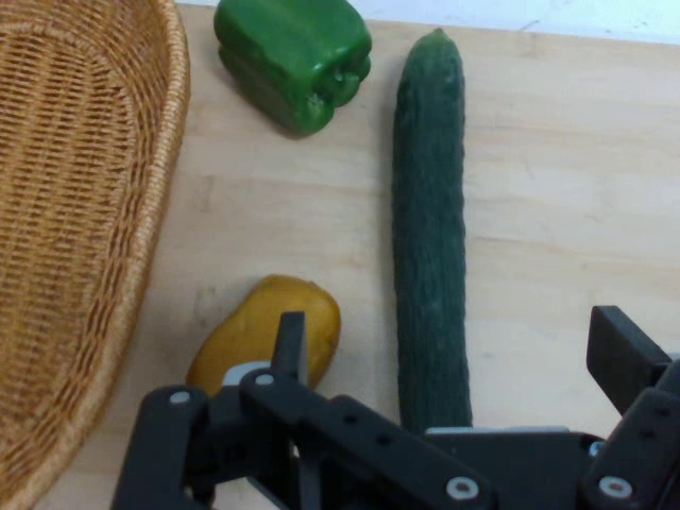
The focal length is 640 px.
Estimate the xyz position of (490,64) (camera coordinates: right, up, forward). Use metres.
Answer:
(0.095, 0.121, 0.412)

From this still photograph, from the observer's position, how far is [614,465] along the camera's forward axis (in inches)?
3.84

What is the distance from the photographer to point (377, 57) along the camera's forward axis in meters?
0.412

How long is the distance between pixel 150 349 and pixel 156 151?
113mm

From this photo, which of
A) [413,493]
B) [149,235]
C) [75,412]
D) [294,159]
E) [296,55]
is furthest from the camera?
[294,159]

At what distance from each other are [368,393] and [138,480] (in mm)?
249

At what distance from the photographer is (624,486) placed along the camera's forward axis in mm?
92

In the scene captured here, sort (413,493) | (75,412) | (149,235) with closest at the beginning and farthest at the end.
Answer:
(413,493), (75,412), (149,235)

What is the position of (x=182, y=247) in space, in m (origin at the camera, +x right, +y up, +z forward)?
(-0.091, 0.004, 0.370)

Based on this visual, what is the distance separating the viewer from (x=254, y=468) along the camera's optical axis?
0.136 meters

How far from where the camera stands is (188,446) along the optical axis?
0.119 metres

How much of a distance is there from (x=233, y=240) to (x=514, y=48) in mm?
218

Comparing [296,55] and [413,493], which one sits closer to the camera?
[413,493]

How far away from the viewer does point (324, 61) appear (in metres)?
0.340

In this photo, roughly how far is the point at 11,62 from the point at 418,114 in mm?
254

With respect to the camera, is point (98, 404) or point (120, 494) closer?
point (120, 494)

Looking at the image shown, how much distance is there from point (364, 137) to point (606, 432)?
0.214 meters

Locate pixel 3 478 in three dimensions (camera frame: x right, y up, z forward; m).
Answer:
(-0.162, -0.109, 0.312)

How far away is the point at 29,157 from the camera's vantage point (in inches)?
15.01

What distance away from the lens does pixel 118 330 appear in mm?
279

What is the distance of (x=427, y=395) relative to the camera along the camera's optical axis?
0.311 m

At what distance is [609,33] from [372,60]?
0.161 metres

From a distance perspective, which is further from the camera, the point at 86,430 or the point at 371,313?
the point at 371,313
